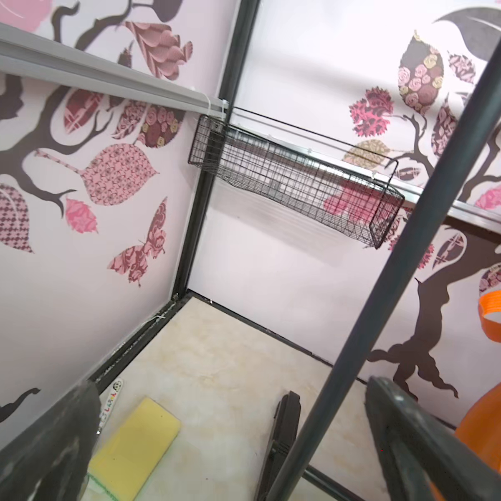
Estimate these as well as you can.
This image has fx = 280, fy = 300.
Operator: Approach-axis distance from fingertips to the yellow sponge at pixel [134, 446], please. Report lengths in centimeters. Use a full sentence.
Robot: The along-axis distance from the fingertips to the yellow sponge at pixel [134, 446] works out to 16.4 cm.
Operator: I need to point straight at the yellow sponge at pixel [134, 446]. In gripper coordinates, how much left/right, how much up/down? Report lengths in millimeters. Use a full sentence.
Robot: The sideways and vertical offset from the gripper's axis to the yellow sponge at pixel [134, 446] is 132 mm left and 327 mm down.
